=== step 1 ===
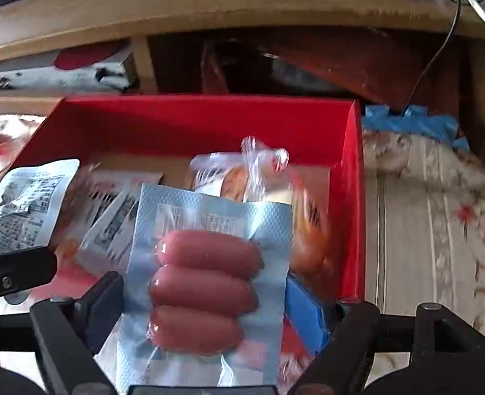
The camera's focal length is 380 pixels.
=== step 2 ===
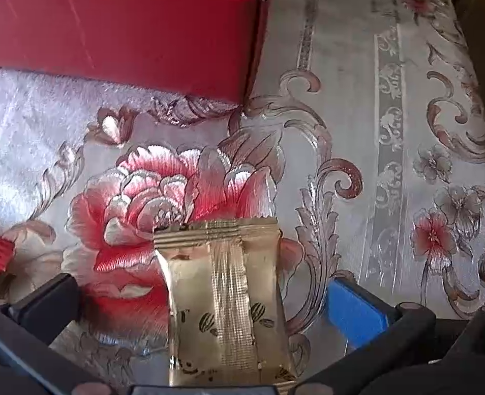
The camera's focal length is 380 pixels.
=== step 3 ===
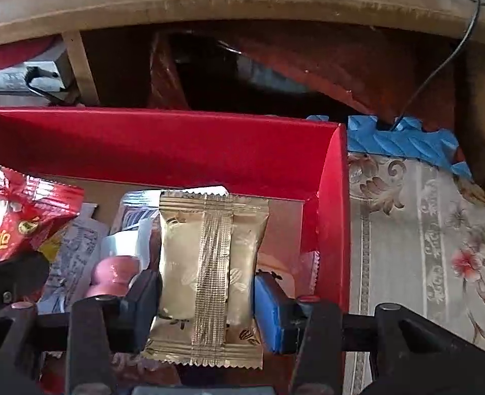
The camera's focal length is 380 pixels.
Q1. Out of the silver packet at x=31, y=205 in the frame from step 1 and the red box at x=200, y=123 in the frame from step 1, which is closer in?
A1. the silver packet

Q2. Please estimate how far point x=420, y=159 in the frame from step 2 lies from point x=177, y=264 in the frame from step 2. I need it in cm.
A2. 13.2 centimetres

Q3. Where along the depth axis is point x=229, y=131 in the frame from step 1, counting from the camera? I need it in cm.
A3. 33.2 centimetres

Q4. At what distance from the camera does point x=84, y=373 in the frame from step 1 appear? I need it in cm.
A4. 6.0 centimetres

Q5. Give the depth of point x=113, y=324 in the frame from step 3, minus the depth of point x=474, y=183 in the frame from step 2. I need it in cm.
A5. -8.8 centimetres

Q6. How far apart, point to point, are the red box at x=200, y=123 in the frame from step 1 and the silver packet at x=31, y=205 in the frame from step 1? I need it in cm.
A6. 18.5 centimetres

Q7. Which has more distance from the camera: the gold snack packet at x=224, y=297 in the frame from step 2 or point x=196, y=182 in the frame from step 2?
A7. point x=196, y=182 in the frame from step 2

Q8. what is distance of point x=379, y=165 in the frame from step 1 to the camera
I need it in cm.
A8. 33.1 centimetres

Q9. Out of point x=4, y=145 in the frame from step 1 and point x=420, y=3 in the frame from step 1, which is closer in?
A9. point x=420, y=3 in the frame from step 1

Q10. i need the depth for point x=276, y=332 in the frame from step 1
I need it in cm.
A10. 13.1 centimetres

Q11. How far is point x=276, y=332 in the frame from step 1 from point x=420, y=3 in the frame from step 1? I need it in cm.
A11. 30.5 centimetres

